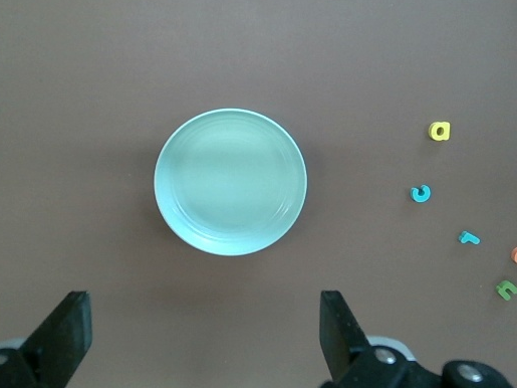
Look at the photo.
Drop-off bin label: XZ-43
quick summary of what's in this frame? A round plate sits on a plain grey-brown surface with a few small colorful letter-shaped pieces off to the right and dark gripper fingers at the bottom edge.
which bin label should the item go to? XZ-43
How far to the left or right of where the gripper is pointing is the green plate at (231,182)? In centimeters, please. Reply in plain English. The left/right displacement of the green plate at (231,182) relative to the tool tip is 1.0 centimeters right.
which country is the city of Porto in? Porto is in Portugal.
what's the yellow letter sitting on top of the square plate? The plate is round, not square, and the yellow letter is off to its right on the bare surface.
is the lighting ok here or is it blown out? Lighting is soft and fairly even, with nothing badly blown out.
